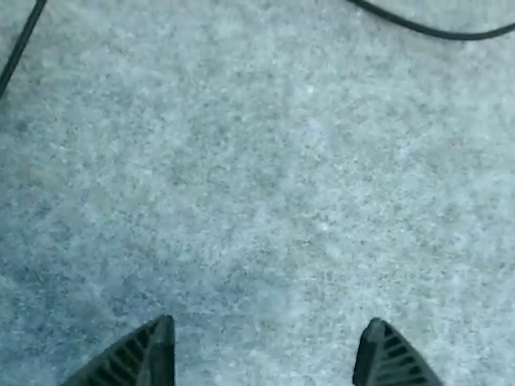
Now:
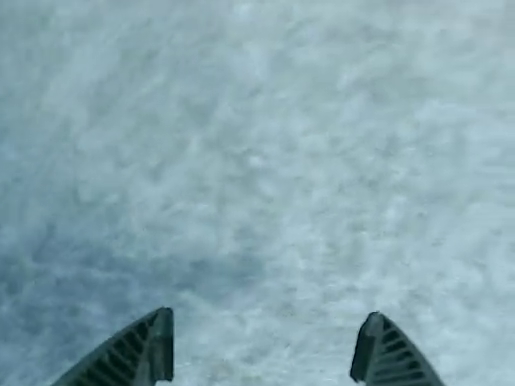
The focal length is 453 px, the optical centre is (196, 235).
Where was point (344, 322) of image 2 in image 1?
hidden
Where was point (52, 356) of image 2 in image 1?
out of view
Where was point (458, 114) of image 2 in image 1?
out of view
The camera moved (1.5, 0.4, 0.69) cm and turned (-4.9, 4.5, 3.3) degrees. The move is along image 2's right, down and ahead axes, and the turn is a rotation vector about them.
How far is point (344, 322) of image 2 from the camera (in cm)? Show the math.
Match in image 1: hidden, so can't triangulate
Depth: about 17.2 cm
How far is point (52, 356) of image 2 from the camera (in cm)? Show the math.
Match in image 1: out of view, so can't triangulate
Depth: about 15.5 cm
